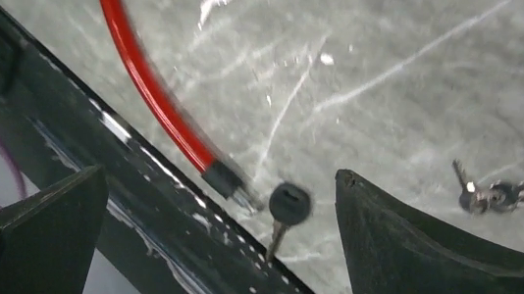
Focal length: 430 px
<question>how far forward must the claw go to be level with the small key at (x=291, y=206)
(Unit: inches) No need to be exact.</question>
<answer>approx. 2 inches</answer>
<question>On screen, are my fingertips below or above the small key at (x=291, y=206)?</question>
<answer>above</answer>
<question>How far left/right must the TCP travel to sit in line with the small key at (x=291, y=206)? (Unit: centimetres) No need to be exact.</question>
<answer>4 centimetres to the right</answer>
